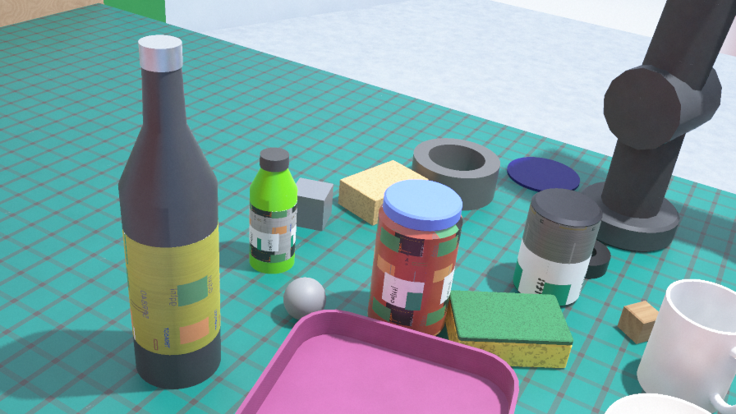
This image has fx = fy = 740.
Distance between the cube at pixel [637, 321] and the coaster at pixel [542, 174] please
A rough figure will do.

14 in

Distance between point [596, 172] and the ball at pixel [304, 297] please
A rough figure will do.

22 in

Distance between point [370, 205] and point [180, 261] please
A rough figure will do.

14 in

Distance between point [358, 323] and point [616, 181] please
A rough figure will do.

16 in

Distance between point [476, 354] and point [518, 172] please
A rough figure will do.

17 in

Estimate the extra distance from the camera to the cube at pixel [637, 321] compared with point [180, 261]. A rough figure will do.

7 in

